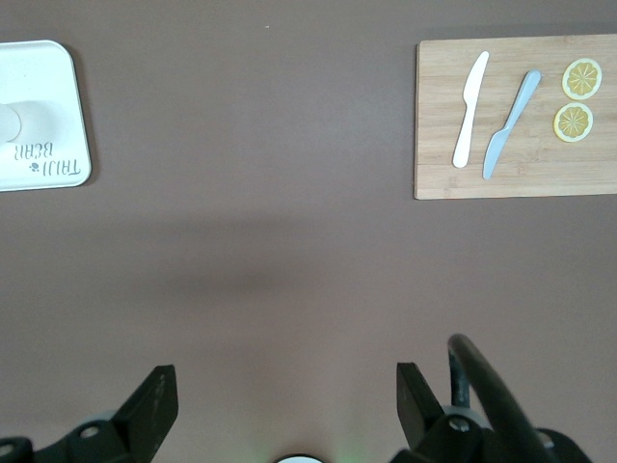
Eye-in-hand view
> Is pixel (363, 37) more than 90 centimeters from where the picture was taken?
nope
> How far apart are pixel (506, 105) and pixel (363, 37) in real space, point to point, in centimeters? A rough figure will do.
about 24 centimeters
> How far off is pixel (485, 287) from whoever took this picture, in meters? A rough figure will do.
about 0.64 meters
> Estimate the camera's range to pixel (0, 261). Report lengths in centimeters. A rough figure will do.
about 63 centimeters
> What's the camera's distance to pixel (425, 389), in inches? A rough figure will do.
about 5 inches
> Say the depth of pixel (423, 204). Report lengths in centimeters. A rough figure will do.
about 61 centimeters
